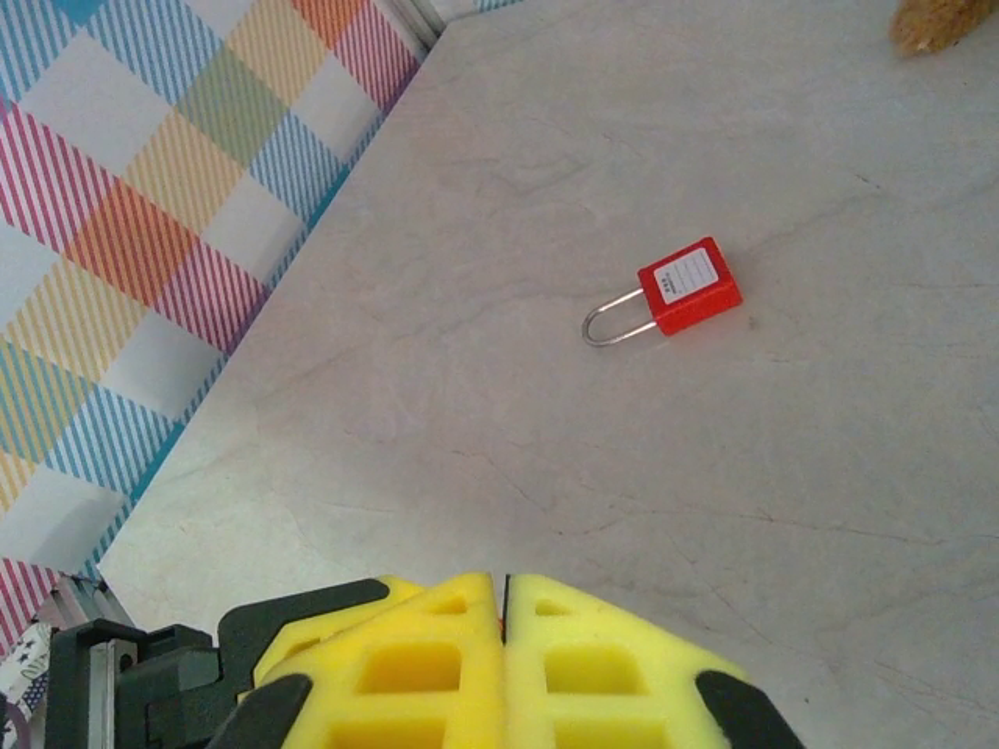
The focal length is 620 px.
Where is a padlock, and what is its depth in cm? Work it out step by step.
Pixel: (689, 287)
Edge pixels: (584, 338), (728, 267)
Apparent size = sqrt((728 - 584)**2 + (338 - 267)**2) = 161 px
True size ~ 9.2 cm
Distance from the camera = focal length * true size / apparent size = 620 * 9.2 / 161 = 35.4 cm
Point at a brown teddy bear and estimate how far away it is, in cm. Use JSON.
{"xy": [924, 24], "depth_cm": 32.5}
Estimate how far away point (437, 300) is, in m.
0.47
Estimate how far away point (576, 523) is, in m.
0.32
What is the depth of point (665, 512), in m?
0.30
